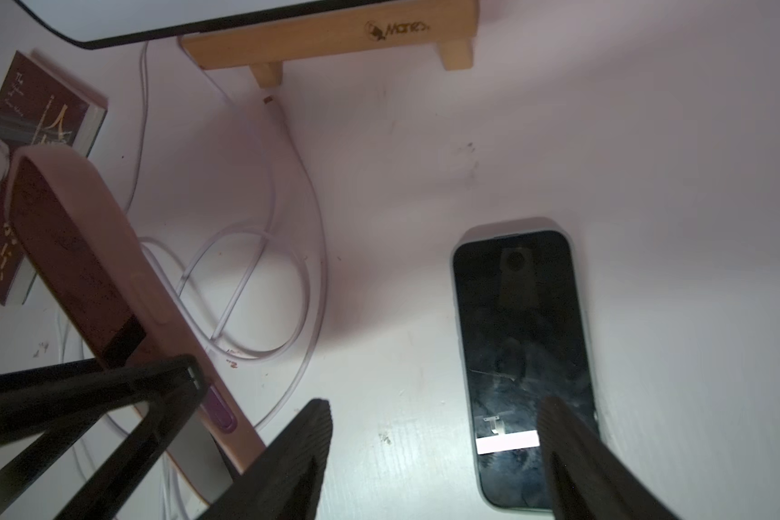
[request] right shift needed to reach the phone at (522, 327)?
(A) No
(B) Yes
[reply] B
[request] What horizontal-and-vertical displacement aligns the gripper with the wooden stand at (437, 18)?
(A) 2mm right, then 115mm up
(B) 2mm right, then 115mm down
[reply] A
[request] What distance along the pointing axis separates the jaws from the phone at (522, 327)?
(A) 40mm
(B) 80mm
(C) 10mm
(D) 20mm
[reply] B
[request] the depth at the wooden stand at (437, 18)?
(A) 94mm
(B) 55mm
(C) 161mm
(D) 274mm
[reply] C
